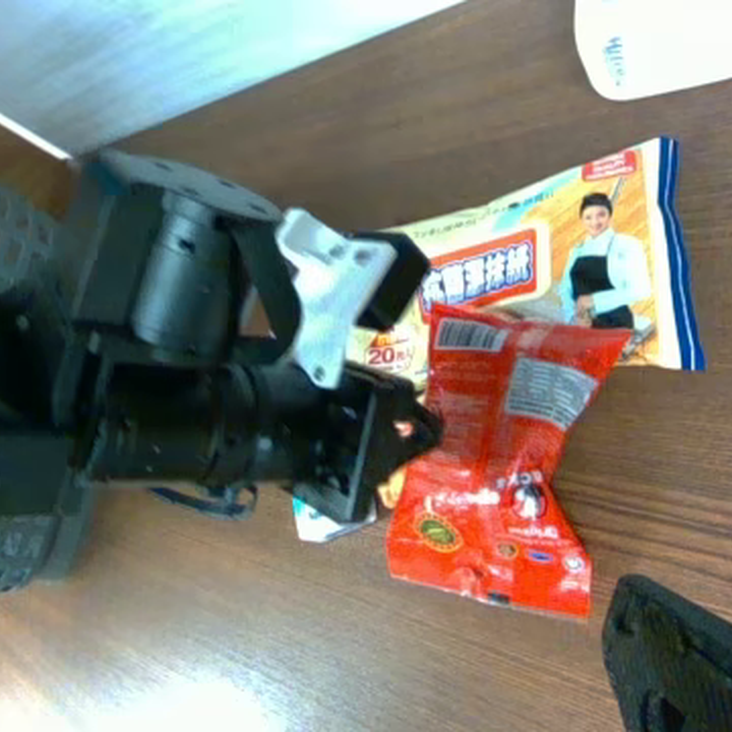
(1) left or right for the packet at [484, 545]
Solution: Right
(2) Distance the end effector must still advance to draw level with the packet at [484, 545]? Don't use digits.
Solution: Twenty-one centimetres
